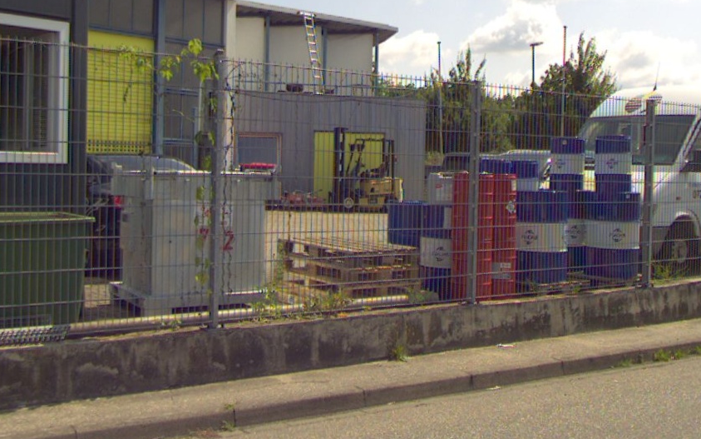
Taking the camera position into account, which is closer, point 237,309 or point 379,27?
point 237,309

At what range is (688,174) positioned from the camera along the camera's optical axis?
10.6 meters

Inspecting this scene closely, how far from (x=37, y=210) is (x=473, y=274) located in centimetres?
401

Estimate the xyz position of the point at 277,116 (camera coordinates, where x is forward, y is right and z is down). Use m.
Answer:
(25.24, -2.29, -3.09)

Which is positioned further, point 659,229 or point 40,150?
point 659,229

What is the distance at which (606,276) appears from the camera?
9.07m

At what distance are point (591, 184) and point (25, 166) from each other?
612 cm

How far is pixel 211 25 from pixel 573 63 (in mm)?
17686

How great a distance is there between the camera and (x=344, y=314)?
649cm

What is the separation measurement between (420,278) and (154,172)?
9.96 feet

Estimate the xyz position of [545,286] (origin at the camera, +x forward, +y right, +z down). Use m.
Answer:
(7.99, 1.84, 0.60)

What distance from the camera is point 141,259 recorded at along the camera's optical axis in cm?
642

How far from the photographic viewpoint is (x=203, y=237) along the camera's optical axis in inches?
230

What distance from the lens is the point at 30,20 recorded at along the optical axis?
19.8 feet

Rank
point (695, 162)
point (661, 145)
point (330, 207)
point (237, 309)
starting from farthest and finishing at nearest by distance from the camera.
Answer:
point (330, 207) → point (695, 162) → point (661, 145) → point (237, 309)

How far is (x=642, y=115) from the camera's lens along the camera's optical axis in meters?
8.68

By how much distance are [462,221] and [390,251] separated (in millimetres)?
779

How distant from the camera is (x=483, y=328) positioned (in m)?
7.35

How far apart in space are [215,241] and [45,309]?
156cm

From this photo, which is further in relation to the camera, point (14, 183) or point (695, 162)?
point (695, 162)

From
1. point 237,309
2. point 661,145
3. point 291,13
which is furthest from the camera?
point 291,13

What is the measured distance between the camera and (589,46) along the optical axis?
35124mm

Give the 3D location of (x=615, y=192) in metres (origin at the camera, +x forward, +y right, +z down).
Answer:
(8.91, 2.82, -0.29)
